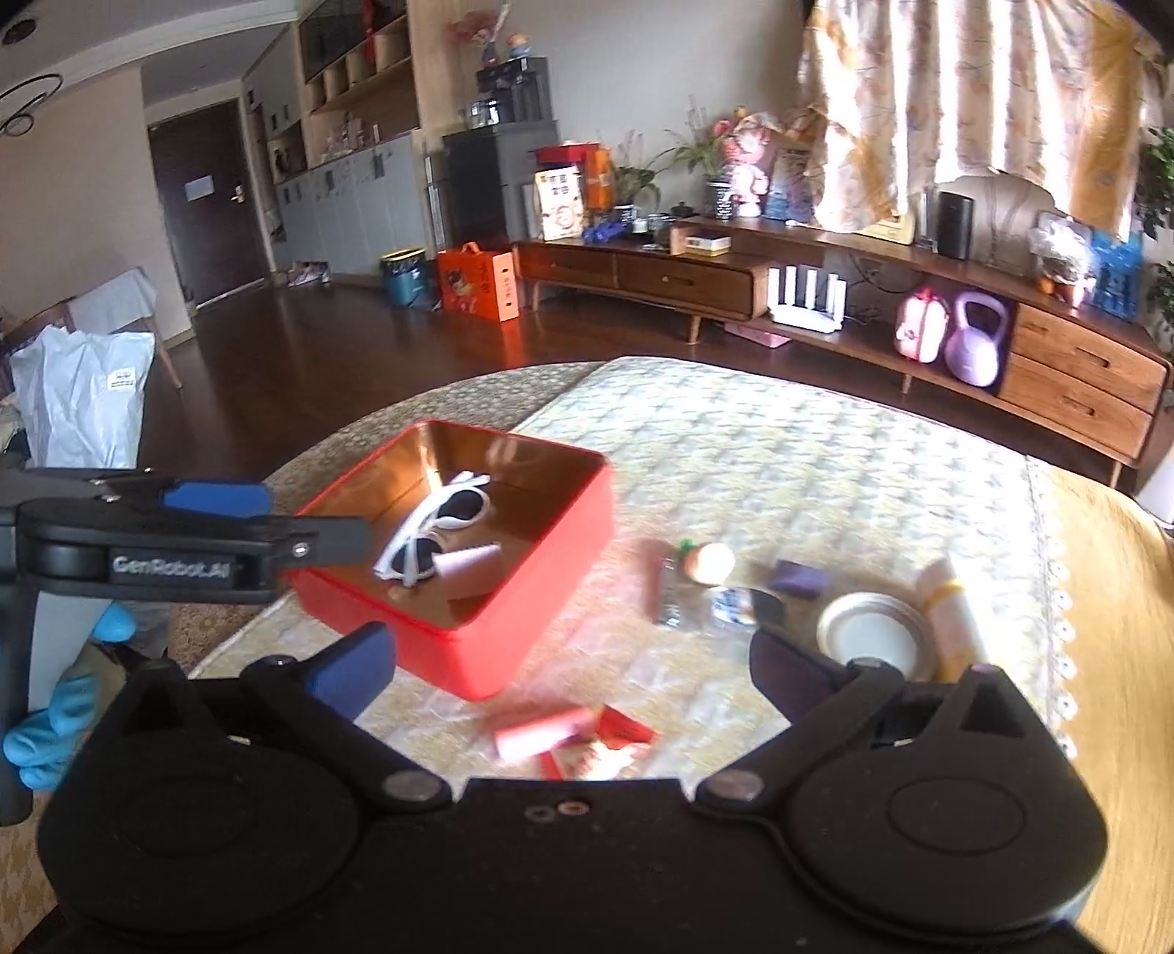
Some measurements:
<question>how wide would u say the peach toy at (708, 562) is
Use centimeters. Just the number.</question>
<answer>3.8</answer>
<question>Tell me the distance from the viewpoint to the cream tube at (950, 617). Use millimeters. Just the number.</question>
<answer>263</answer>
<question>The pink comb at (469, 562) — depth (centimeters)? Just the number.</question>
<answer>33.8</answer>
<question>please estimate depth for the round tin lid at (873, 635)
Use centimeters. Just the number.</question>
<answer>28.4</answer>
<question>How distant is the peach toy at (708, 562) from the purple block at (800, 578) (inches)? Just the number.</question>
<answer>2.5</answer>
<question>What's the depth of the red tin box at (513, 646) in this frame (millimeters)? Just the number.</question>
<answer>308</answer>
